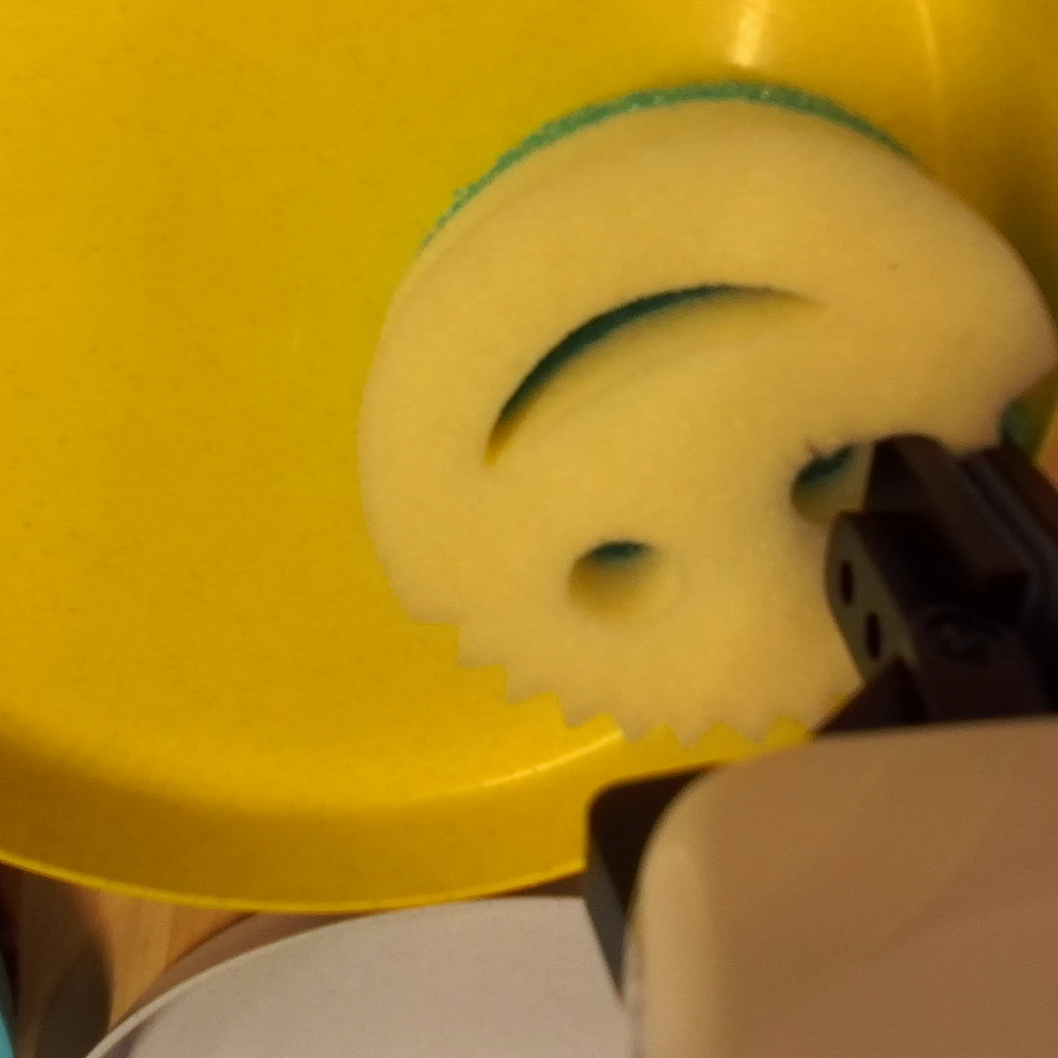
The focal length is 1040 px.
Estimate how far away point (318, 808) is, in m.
0.23
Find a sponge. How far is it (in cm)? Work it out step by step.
Pixel: (655, 442)
Edge pixels: (506, 679), (848, 130)
Size in pixels = sqrt((848 - 506)^2 + (679 - 130)^2) = 647 px
Actual size ≈ 9.5 cm
Distance from the camera = focal length * actual size / size in pixels = 1040 * 9.5 / 647 = 15.3 cm
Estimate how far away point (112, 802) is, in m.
0.22
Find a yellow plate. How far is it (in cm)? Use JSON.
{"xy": [79, 433], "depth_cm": 18.5}
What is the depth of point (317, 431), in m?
0.19
